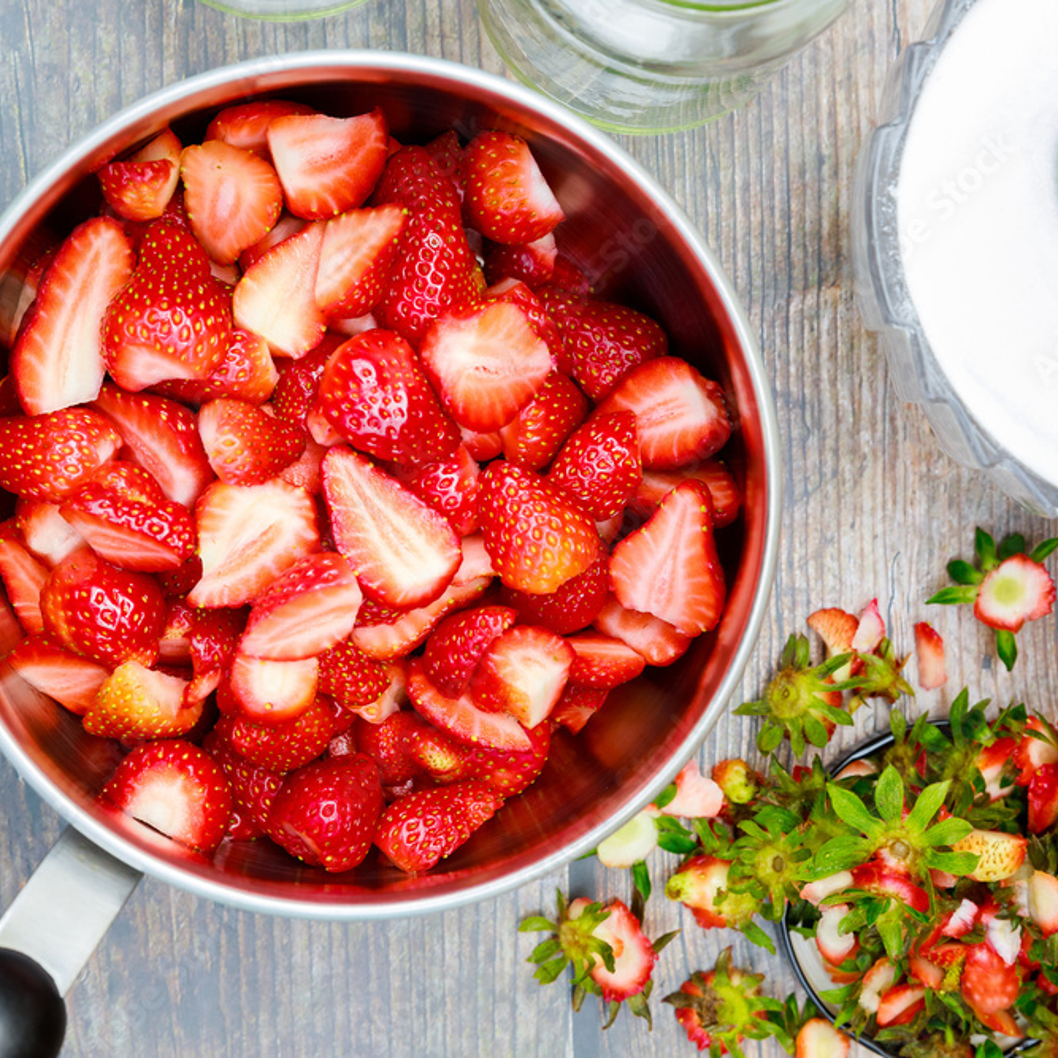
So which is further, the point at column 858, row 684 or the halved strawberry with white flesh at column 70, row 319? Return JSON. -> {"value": "point at column 858, row 684"}
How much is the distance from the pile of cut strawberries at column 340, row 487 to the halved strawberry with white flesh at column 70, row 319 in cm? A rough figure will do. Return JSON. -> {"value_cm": 6}
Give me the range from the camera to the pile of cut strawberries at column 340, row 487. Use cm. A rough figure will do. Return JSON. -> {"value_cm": 33}
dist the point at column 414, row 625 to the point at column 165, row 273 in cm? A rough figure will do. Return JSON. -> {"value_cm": 9}
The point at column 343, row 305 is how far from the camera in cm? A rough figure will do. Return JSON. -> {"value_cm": 33}
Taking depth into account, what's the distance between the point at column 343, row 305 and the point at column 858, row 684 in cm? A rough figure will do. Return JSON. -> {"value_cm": 16}
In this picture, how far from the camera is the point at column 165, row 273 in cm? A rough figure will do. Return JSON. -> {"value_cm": 32}
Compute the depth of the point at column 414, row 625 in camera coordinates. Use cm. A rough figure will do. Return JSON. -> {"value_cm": 33}
